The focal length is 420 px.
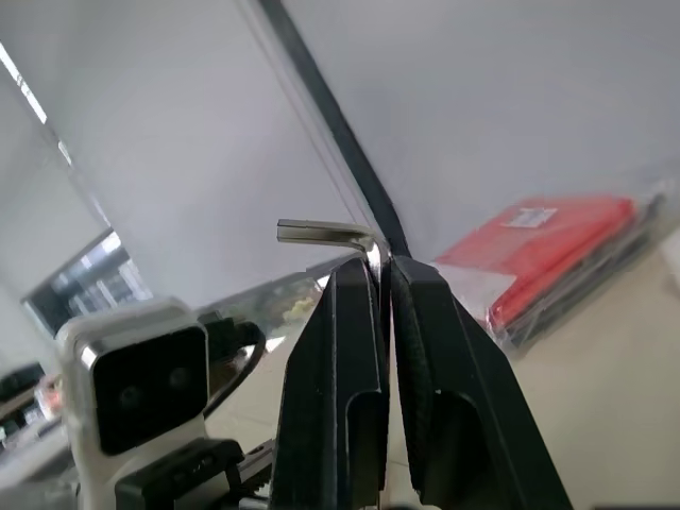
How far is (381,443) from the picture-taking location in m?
0.062

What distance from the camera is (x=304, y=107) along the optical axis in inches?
41.46

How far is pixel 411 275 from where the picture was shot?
0.265 feet

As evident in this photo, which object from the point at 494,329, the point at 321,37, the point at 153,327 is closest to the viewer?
the point at 153,327

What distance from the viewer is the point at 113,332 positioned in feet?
0.472

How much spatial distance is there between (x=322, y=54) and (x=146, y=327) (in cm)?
95.2

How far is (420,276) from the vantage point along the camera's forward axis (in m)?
0.080

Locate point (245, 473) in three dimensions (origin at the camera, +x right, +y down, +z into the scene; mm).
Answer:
(-36, 89, 169)

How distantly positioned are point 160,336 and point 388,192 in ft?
2.943

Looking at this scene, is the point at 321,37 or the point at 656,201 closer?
the point at 656,201

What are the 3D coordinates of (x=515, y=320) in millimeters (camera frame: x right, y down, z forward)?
(153, 55, 352)

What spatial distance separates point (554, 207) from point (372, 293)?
454 millimetres

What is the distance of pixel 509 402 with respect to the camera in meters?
0.060

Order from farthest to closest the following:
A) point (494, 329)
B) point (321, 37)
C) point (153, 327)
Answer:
point (321, 37) > point (494, 329) > point (153, 327)

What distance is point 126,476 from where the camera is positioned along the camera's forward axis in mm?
146

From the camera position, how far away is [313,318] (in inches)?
2.90

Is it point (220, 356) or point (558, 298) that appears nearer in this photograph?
point (220, 356)

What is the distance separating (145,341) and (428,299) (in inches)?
4.40

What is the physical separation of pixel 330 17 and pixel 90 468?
97.1 cm

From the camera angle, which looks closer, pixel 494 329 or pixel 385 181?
pixel 494 329

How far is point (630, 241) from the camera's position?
1.335 ft

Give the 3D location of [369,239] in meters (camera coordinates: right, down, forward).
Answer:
(0.008, -0.003, 0.094)

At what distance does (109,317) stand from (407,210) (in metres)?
0.887
